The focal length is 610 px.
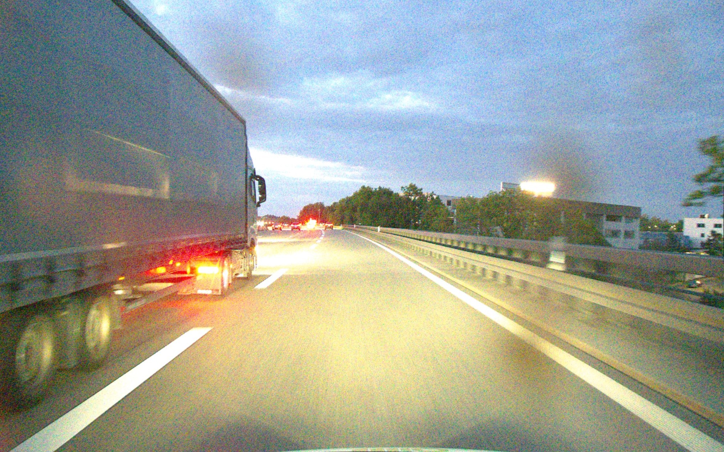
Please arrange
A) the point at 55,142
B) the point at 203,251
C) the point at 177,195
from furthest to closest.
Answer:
the point at 203,251 > the point at 177,195 > the point at 55,142

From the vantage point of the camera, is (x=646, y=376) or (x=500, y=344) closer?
(x=646, y=376)

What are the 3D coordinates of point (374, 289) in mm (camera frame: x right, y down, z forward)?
(151, 1443, 13835)

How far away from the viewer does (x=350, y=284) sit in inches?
584

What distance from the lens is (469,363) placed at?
21.4ft

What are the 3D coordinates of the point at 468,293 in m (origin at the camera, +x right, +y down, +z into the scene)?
(2.13, 1.45, 12.87)

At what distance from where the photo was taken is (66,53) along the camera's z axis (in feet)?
18.1

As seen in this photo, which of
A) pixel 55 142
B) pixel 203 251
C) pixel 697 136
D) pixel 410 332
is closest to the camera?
pixel 55 142

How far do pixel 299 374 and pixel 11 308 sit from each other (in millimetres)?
2590

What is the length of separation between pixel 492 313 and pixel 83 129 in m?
6.72

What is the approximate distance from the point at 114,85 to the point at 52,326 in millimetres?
2649

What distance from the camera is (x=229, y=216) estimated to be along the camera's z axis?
1311 cm

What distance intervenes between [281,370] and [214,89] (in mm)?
6976

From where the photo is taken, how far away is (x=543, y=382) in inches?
229

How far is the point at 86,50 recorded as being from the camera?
5910 mm

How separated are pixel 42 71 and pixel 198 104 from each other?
212 inches

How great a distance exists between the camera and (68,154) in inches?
218

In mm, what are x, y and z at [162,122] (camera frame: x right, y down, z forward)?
(-2843, -1317, 8420)

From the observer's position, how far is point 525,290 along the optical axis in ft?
41.2

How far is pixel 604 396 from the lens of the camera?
5.31m

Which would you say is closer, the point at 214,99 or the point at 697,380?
the point at 697,380

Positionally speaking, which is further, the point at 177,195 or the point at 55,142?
the point at 177,195

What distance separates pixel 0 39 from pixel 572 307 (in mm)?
8638
